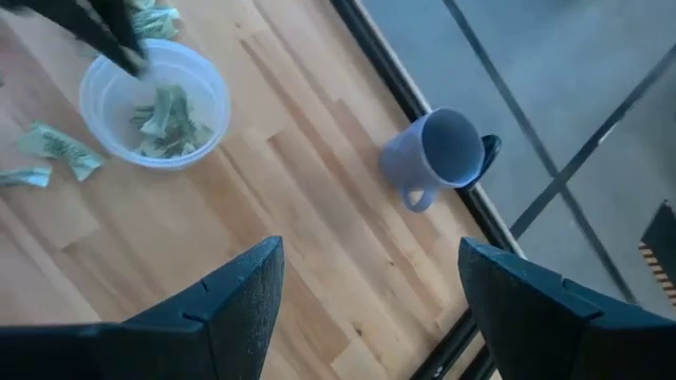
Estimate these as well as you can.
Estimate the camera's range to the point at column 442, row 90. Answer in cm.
Looks like 161.8 cm.
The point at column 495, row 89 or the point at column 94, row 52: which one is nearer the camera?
The point at column 94, row 52 is in front.
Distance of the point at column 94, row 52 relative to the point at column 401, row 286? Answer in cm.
Straight line: 41.9 cm.
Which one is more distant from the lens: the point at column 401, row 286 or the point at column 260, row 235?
The point at column 401, row 286 is further.
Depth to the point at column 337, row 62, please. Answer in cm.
The point at column 337, row 62 sits about 44.1 cm away.
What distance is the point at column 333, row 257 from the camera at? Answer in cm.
About 40.2 cm.
